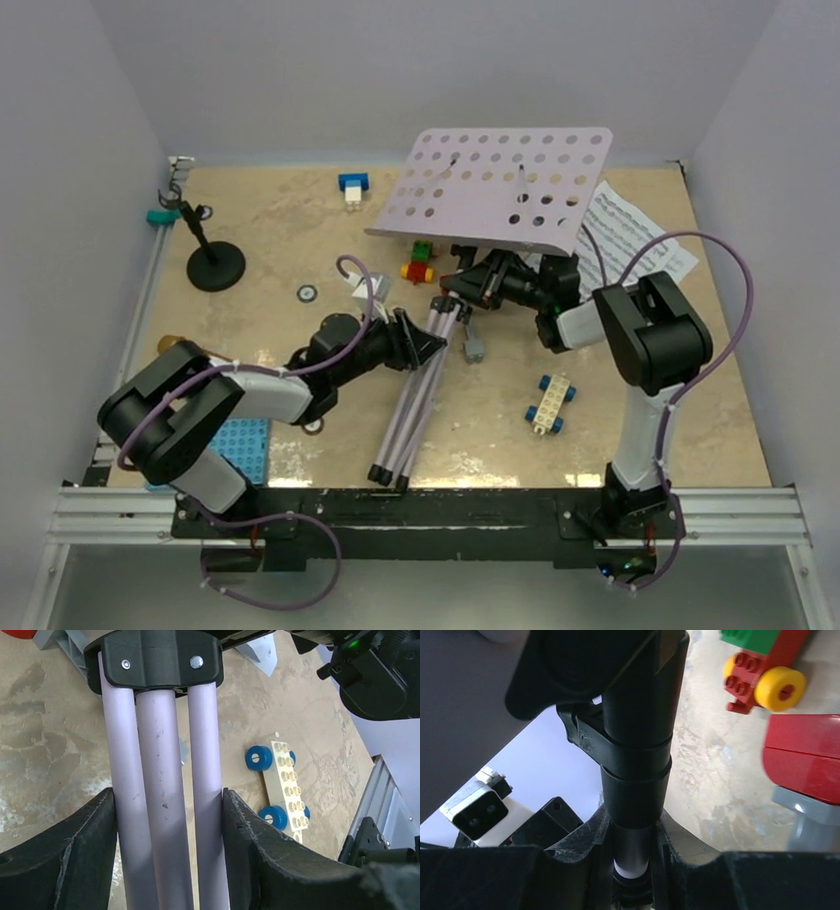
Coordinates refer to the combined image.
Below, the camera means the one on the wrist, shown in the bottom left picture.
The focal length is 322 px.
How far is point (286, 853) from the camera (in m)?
0.077
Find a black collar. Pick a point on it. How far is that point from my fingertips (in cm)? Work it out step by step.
Where the fingertips would meet: pixel (169, 796), depth ≈ 14.8 cm
Black collar: pixel (160, 659), depth ≈ 13.6 cm
Forward = object depth - fingertip depth = 13.6 - 14.8 = -1.2 cm
Right of the fingertips ≈ -0.3 cm
Down from the fingertips ≈ -6.0 cm
Distance = √(forward² + right² + down²) = √((-1.2)² + (-0.3)² + (-6.0)²) = 6.1 cm
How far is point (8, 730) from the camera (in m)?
0.196
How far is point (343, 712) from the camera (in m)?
0.600
